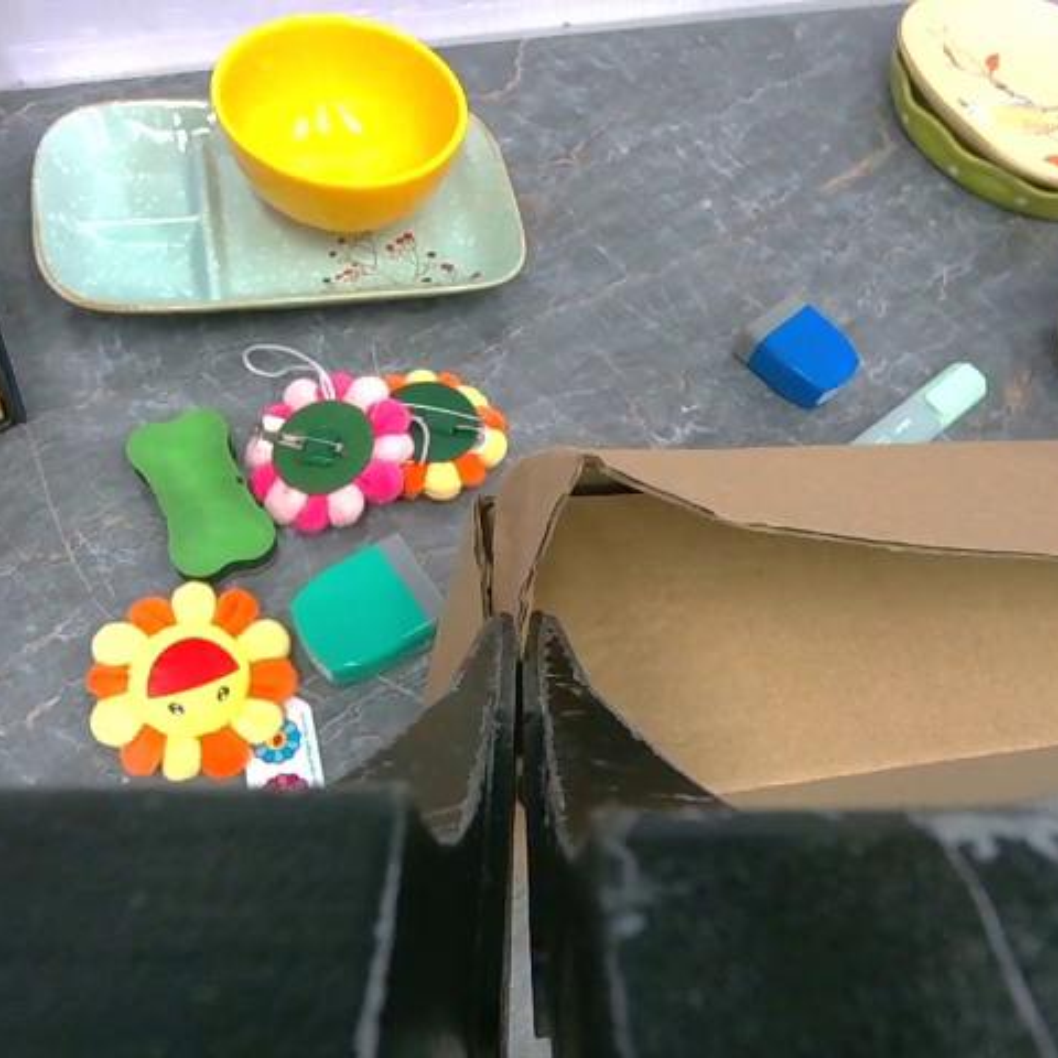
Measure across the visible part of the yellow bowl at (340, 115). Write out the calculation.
True span ≈ 11.2 cm
Edge pixels: (221, 62), (444, 173)
Span in the image = √((444 - 221)² + (173 - 62)²) = 249 px
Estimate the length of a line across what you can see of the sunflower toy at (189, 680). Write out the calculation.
True span ≈ 6.9 cm
Edge pixels: (89, 685), (296, 675)
Span in the image = √((296 - 89)² + (685 - 675)²) = 207 px
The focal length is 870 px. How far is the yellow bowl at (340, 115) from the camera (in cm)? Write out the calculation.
Distance from the camera = focal length × true span / span in the image = 870 × 11.2 / 249 = 39.1 cm
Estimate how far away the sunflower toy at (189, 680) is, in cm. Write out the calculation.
Distance from the camera = focal length × true span / span in the image = 870 × 6.9 / 207 = 29.0 cm
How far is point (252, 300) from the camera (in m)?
0.376
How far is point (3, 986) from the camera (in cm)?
3.0
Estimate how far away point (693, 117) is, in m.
0.532
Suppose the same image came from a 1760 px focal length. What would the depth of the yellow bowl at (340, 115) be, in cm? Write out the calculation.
Distance from the camera = focal length × true span / span in the image = 1760 × 11.2 / 249 = 79.2 cm
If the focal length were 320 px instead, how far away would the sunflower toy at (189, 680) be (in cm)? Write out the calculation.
Distance from the camera = focal length × true span / span in the image = 320 × 6.9 / 207 = 10.7 cm
